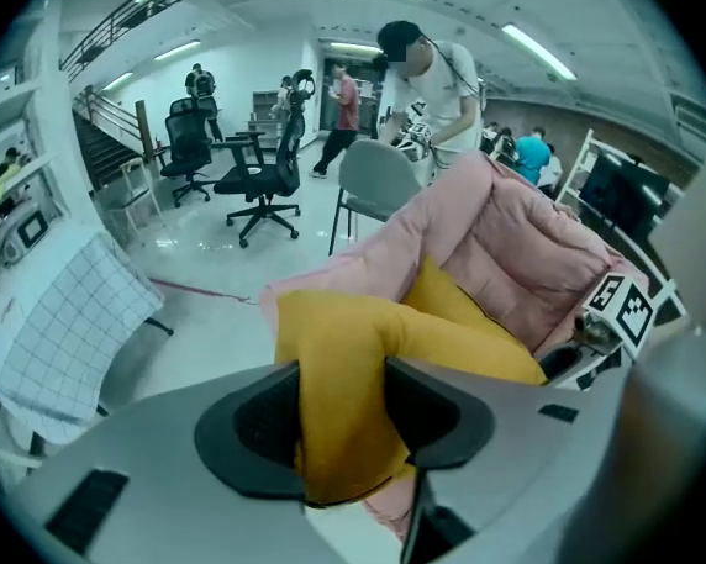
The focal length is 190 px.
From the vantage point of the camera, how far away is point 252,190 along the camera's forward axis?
1.00 meters

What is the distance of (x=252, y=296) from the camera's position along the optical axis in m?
0.98

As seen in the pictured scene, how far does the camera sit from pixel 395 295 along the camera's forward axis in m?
0.45

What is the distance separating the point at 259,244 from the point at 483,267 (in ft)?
4.41

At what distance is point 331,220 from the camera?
160.5 cm

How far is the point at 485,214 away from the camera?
429 millimetres

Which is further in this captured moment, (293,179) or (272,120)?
(272,120)

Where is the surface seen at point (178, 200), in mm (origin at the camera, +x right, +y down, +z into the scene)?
(-1966, -899, 1489)

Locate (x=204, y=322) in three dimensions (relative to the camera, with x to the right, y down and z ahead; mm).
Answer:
(-787, 228, 819)

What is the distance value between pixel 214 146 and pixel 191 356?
1095 millimetres

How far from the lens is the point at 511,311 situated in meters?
0.42

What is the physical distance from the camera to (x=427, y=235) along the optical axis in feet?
1.51

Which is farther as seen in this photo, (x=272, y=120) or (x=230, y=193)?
(x=272, y=120)

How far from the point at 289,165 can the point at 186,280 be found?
39.95 inches

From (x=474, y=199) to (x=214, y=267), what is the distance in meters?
1.42

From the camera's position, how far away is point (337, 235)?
1427mm

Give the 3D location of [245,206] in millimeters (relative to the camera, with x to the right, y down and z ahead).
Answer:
(-1059, -735, 1578)

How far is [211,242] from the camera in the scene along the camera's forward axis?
1.21 meters

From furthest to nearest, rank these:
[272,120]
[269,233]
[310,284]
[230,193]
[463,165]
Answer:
1. [272,120]
2. [269,233]
3. [230,193]
4. [463,165]
5. [310,284]

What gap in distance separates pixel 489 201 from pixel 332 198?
176.9 centimetres

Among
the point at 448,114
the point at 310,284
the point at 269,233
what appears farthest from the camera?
the point at 269,233

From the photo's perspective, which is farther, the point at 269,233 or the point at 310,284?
the point at 269,233

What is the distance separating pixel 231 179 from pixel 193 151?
1.35 metres
